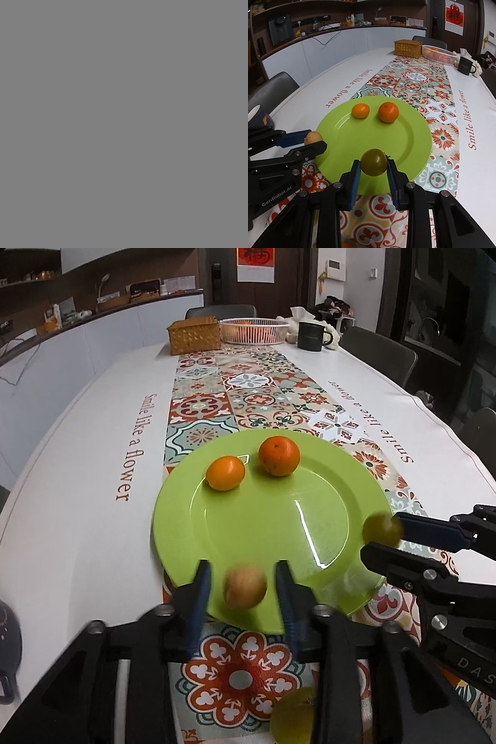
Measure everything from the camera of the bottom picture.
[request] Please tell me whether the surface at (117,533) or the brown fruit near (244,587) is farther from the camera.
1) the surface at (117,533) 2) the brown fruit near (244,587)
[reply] 1)
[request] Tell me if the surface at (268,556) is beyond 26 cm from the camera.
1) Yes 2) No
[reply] 2)
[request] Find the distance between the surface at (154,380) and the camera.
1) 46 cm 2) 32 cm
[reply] 1)
